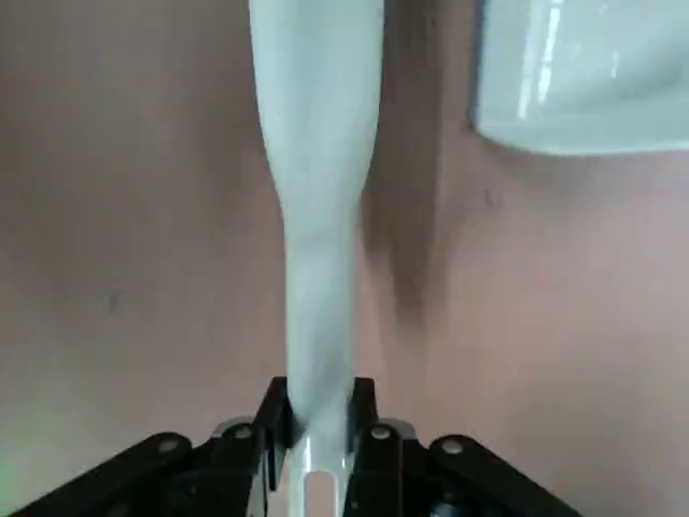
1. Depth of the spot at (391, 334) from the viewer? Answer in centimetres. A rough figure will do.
23 centimetres
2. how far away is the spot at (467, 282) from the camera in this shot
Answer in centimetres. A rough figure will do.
21 centimetres
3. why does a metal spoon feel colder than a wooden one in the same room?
metal conducts heat away from your hand faster than wood does.
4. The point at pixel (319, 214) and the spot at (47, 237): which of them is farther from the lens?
The spot at (47, 237)
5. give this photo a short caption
gripper holding a pale spatula-like utensil
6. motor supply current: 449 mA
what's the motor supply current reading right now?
449 mA
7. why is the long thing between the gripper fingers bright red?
it isn't red, it's a pale whitish colour.
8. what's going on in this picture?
a black two-fingered gripper holds a long pale utensil over a pinkish-brown surface, with part of a shiny light-coloured object in the top right corner.
